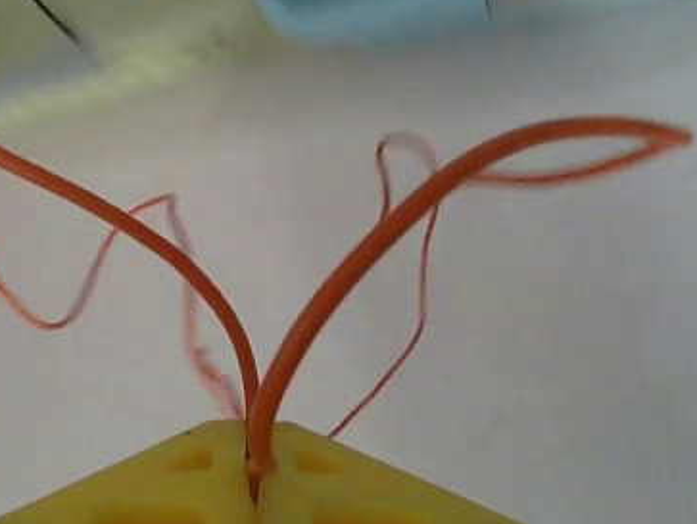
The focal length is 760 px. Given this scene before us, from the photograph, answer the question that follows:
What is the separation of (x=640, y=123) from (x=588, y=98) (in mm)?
19

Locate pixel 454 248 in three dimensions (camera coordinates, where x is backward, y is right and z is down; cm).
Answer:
(-29.2, 3.9, -0.6)

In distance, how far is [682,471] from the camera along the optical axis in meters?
0.275

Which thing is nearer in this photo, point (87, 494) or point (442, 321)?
point (87, 494)

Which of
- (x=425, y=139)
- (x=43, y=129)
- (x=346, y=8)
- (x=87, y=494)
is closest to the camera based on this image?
(x=87, y=494)

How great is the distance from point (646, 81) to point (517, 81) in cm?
4.3

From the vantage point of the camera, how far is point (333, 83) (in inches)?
11.89

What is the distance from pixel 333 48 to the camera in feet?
0.989

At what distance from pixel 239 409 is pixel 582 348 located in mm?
137

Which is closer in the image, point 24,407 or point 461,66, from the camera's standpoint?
point 461,66

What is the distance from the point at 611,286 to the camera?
0.278 metres

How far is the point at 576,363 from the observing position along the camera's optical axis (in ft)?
0.926

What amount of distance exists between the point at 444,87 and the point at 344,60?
0.042 metres

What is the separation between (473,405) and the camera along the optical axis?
293 mm

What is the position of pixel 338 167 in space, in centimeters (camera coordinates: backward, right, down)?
(-30.3, -0.4, -3.8)

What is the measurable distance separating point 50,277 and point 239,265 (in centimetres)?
9.8

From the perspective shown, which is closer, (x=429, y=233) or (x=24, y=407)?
(x=429, y=233)

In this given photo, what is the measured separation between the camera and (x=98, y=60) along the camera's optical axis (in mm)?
239

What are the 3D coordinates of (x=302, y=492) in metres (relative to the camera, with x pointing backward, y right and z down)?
(-0.075, -0.005, 0.022)

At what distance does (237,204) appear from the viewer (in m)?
0.316

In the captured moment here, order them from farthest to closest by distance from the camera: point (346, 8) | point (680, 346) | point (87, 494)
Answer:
point (680, 346), point (346, 8), point (87, 494)

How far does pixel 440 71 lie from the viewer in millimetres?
290

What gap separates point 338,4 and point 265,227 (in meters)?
0.118
